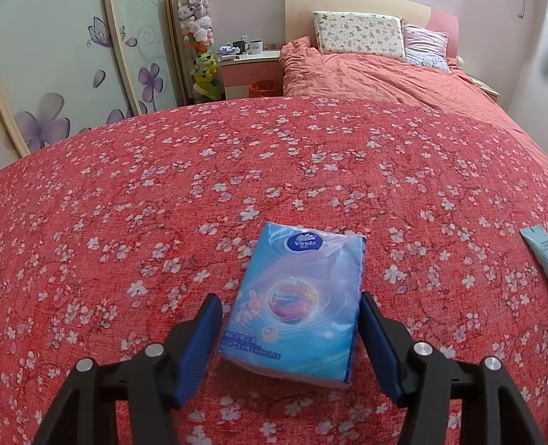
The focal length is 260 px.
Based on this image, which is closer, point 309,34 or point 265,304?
point 265,304

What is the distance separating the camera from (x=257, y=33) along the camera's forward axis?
1.615m

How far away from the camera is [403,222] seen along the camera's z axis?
0.157 metres

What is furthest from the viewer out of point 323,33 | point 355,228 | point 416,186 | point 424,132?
point 323,33

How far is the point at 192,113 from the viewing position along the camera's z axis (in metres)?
0.283

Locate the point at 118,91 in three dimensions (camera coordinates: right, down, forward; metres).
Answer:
(-0.847, -0.720, 1.071)

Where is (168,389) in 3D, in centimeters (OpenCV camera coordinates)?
(-3.1, 4.6, 5.8)

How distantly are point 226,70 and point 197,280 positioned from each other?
183.1cm

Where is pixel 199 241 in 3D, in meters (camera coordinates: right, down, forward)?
(-0.046, 0.011, 0.154)

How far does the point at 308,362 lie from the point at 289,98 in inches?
11.57

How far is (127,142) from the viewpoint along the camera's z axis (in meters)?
0.254

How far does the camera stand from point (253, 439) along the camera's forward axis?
81mm

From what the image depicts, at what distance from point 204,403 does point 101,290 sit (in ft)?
0.313

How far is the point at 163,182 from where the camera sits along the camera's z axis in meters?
0.196

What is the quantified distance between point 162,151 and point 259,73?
1.659 m

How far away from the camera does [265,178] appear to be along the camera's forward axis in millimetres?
189

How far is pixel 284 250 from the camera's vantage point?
4.79 inches

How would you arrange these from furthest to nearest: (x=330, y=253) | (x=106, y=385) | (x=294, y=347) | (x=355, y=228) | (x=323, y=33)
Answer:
(x=323, y=33) > (x=355, y=228) > (x=330, y=253) > (x=294, y=347) > (x=106, y=385)

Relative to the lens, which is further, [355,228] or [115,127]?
[115,127]

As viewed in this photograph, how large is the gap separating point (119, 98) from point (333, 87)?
3.619 feet

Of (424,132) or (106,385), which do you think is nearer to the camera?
(106,385)

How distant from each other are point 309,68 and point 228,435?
1.405 meters

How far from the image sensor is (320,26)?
138.5 cm
